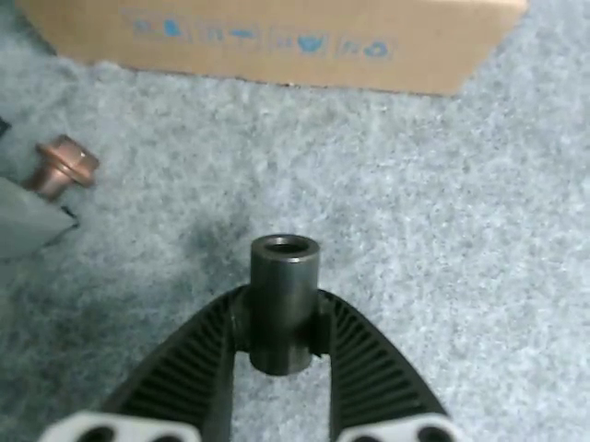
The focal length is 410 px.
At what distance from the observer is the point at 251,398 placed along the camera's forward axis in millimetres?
135

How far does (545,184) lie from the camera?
0.529ft

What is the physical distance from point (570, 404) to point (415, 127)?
0.369 feet

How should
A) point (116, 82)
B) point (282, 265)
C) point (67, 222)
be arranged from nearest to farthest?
1. point (282, 265)
2. point (67, 222)
3. point (116, 82)

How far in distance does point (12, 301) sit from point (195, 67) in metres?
0.101

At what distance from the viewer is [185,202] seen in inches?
5.82

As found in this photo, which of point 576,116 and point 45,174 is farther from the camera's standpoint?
point 576,116

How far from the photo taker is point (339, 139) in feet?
0.519

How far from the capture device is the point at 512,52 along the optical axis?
17.5 cm

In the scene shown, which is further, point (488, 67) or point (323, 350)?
point (488, 67)

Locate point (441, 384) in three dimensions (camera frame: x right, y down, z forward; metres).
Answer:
(0.046, 0.055, 0.141)

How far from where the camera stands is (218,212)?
5.82 inches

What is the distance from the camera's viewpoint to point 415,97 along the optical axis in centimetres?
16.6

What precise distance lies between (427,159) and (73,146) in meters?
0.125

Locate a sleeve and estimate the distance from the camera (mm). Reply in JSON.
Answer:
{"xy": [284, 298], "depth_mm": 108}

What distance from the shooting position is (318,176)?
15.4 cm

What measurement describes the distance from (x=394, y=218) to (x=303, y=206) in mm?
34

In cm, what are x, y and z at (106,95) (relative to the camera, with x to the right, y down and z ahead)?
(-7.4, -4.7, 15.4)
